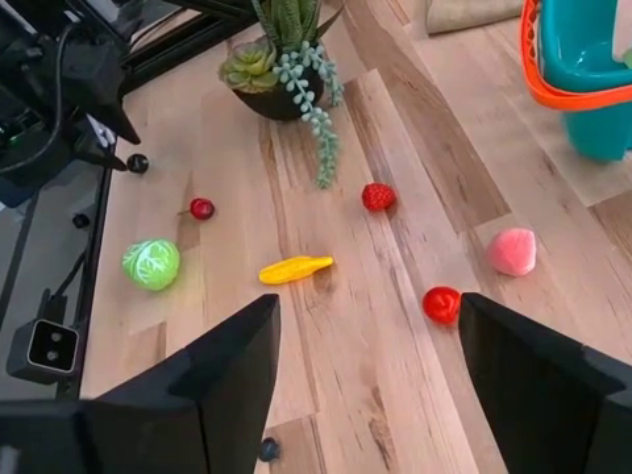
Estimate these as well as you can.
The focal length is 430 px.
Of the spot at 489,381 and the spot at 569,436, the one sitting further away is the spot at 489,381.
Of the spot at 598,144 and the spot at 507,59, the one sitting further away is the spot at 507,59.
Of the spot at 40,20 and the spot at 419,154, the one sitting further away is the spot at 40,20.
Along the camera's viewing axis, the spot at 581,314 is 255 millimetres out.
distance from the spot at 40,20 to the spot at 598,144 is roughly 656 millimetres
